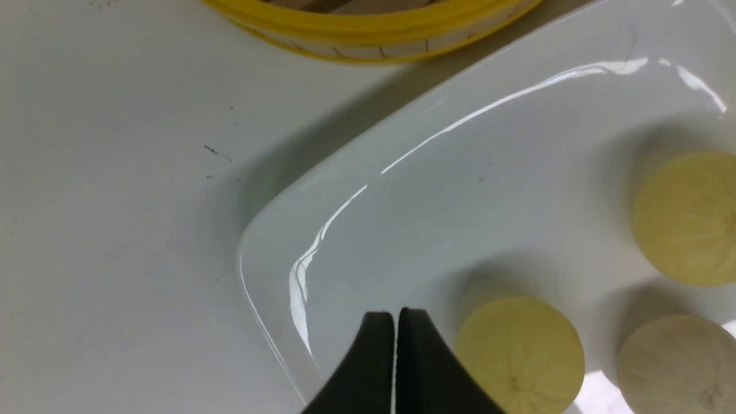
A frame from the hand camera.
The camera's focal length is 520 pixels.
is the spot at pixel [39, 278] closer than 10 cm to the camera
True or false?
False
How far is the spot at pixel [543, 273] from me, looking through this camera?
24.3 cm
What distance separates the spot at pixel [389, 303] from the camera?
25.0 cm
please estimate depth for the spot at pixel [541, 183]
23.6 cm
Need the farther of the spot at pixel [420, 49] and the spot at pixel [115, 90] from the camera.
The spot at pixel [115, 90]
